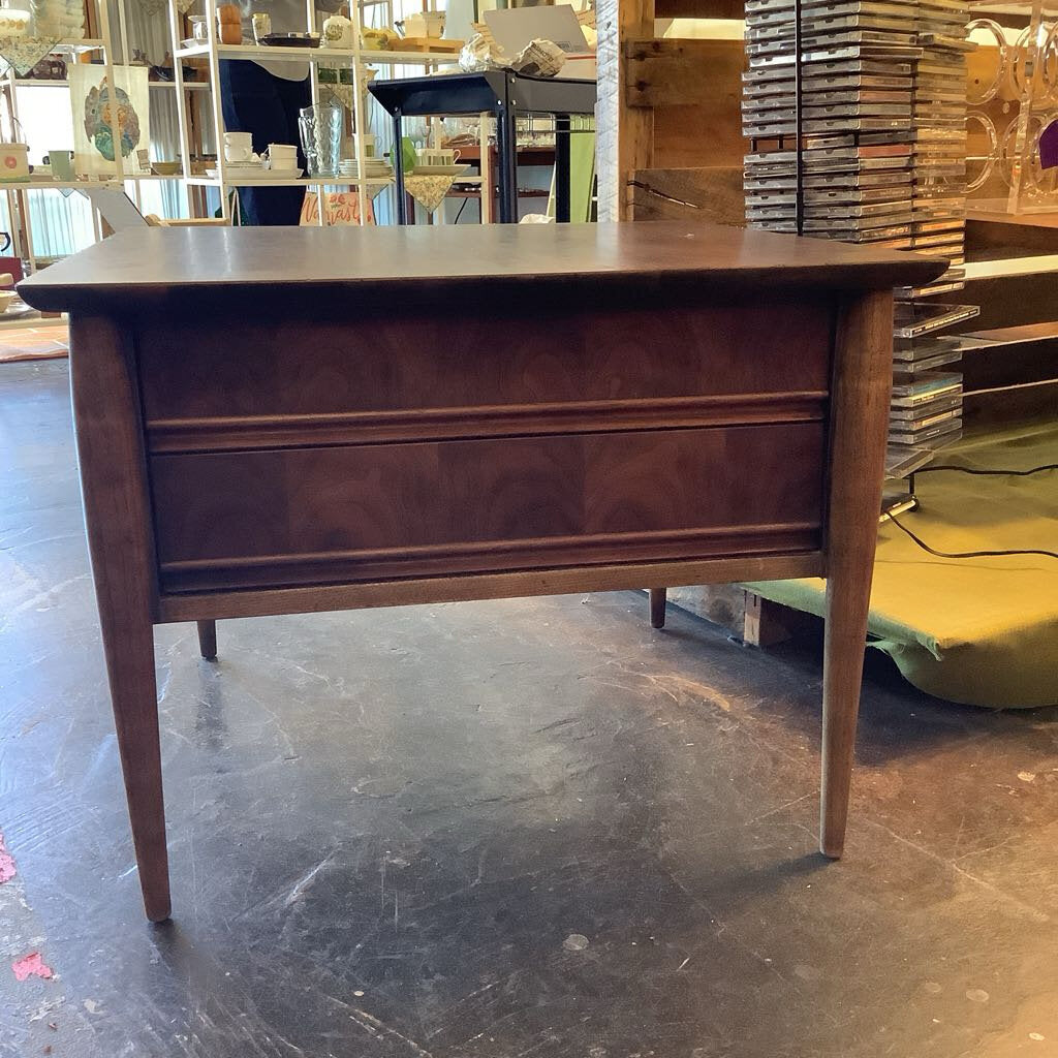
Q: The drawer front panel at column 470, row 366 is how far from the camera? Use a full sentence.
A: The drawer front panel at column 470, row 366 is at a depth of 1.45 m.
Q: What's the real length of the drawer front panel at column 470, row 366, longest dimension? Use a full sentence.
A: Physically, the drawer front panel at column 470, row 366 is about 0.55 m in length.
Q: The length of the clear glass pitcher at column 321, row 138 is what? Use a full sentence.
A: Lengthwise, the clear glass pitcher at column 321, row 138 comes in at around 0.19 m.
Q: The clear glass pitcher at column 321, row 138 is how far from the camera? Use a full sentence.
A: In camera coordinates, the clear glass pitcher at column 321, row 138 has a depth of 4.75 m.
